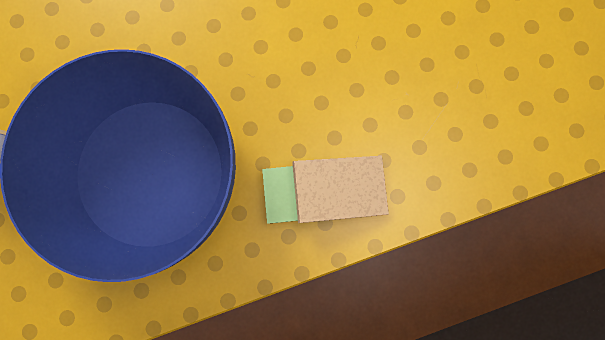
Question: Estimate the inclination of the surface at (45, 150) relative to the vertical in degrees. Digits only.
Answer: 15

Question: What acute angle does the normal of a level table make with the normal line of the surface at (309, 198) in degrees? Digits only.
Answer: 18

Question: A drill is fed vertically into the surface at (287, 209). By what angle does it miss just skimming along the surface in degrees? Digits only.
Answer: 90

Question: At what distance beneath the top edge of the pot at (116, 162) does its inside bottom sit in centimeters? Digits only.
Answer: 11.0

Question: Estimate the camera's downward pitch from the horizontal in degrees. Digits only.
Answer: 84

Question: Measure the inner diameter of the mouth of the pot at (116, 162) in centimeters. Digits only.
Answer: 21.4

